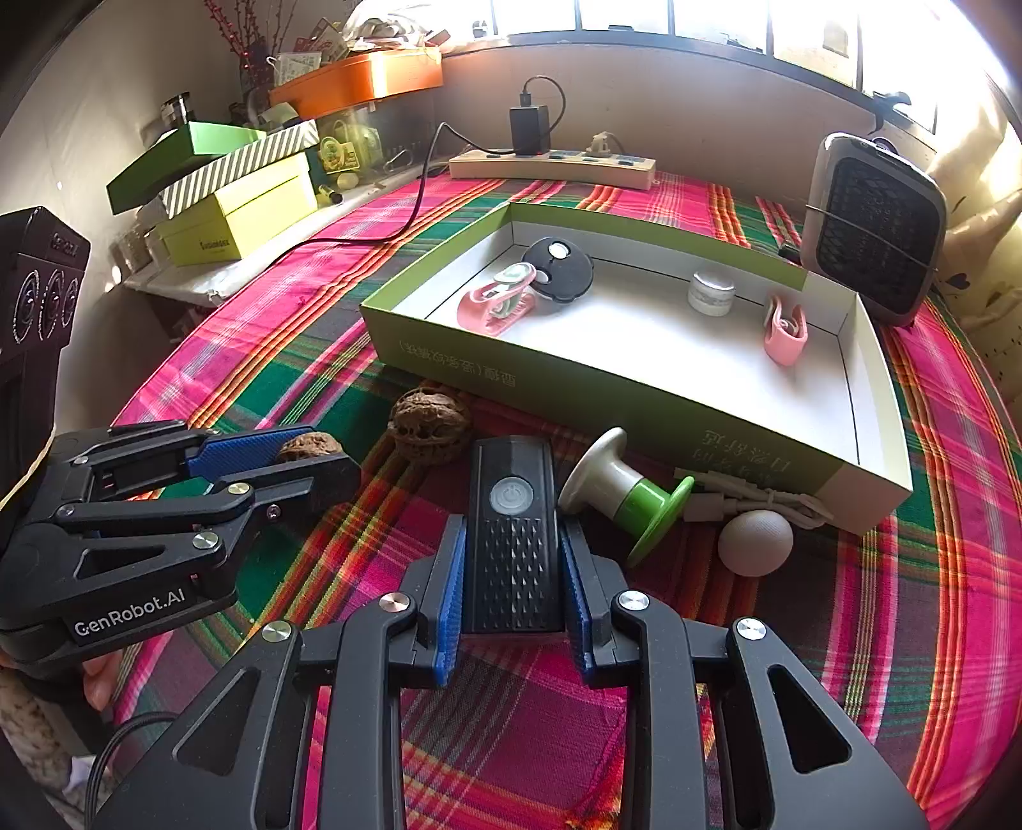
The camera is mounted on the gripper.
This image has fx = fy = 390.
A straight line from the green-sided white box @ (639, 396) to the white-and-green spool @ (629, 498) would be three centimetres long.
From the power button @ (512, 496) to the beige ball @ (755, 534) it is eight centimetres.
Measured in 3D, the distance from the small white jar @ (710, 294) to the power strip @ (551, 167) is thirty centimetres.
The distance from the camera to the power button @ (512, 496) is eleven centimetres.
